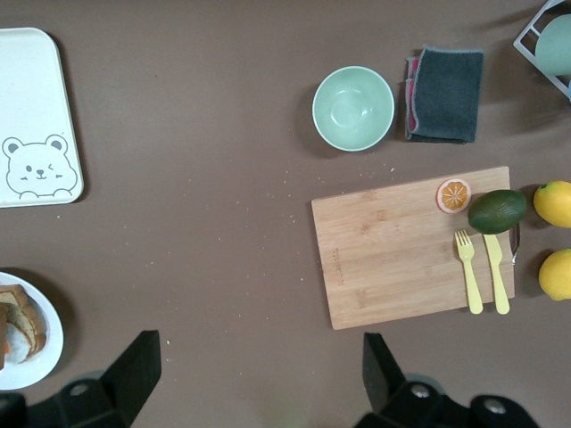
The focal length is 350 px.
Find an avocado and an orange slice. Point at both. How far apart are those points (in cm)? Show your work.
Avocado: pixel (497, 210), depth: about 51.7 cm
Orange slice: pixel (453, 194), depth: about 56.4 cm
Offset in the image plane: about 5.2 cm
Depth offset = 56.4 - 51.7 = 4.7 cm
Total distance = sqrt(offset in the image plane^2 + depth offset^2) = sqrt(5.2^2 + 4.7^2) = 7.0 cm
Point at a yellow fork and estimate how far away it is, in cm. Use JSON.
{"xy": [468, 278], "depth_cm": 59.5}
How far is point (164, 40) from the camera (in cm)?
52.9
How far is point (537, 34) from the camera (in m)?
0.526
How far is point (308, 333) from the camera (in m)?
0.631
